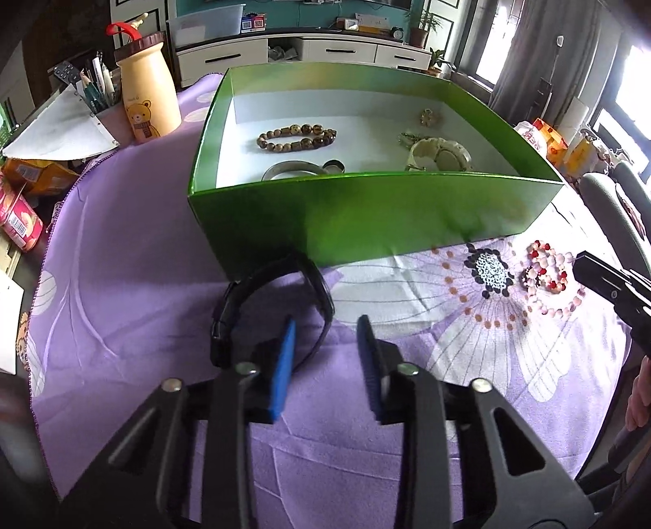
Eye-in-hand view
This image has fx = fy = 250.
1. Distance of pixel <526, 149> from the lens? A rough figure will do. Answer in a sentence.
Pixel <526, 149> appears at a camera distance of 168 millimetres.
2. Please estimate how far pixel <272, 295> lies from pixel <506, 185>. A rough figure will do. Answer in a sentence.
The segment joining pixel <272, 295> and pixel <506, 185> has a length of 161 millimetres.
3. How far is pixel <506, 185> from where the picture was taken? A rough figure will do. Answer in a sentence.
The depth of pixel <506, 185> is 122 millimetres.
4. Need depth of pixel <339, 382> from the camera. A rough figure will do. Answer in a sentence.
The distance between the lens and pixel <339, 382> is 120 millimetres.
